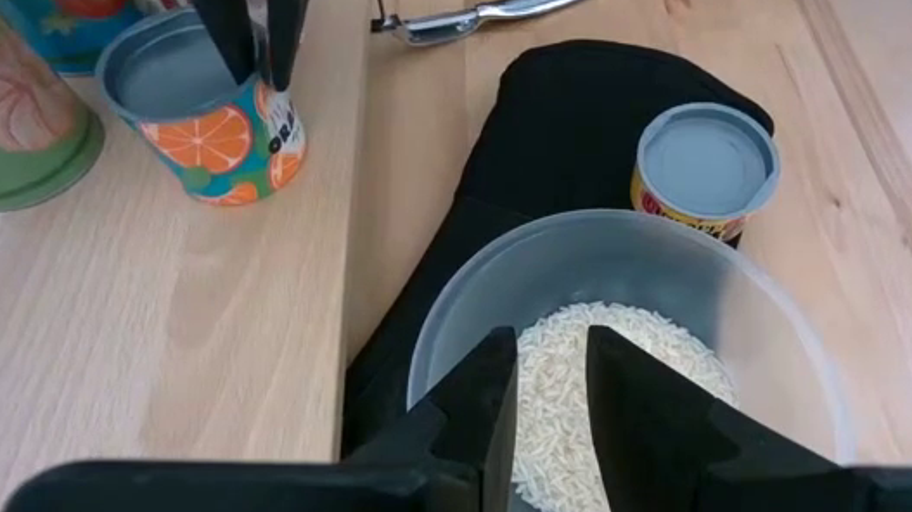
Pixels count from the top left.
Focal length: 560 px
The estimated width of the grey lid at (708, 160) is 7cm.
Seen from the camera, the similar can at (220, 125) lies at a depth of 22cm.
Seen from the camera, of the bluish lid at (163, 73) and the grey lid at (708, 160) the further one is the grey lid.
The direct distance between the bluish lid at (163, 73) and the similar can at (220, 125) works out to 4cm.
